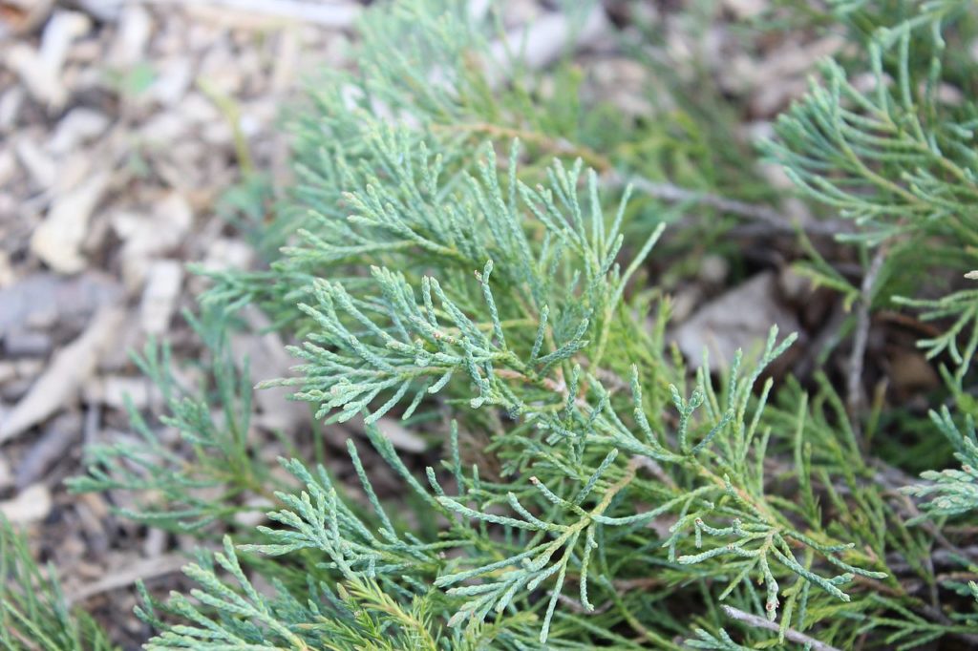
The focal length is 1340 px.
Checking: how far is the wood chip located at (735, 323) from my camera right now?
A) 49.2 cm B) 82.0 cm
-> A)
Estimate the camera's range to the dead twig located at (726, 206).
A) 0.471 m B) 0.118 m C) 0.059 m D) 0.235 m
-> A)
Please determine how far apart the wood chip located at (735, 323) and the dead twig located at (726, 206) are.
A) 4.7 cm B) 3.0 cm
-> A)
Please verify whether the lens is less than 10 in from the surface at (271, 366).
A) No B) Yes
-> A)
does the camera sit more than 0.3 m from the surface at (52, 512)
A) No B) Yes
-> B)
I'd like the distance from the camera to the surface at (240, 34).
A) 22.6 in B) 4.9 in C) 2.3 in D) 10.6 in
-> A)
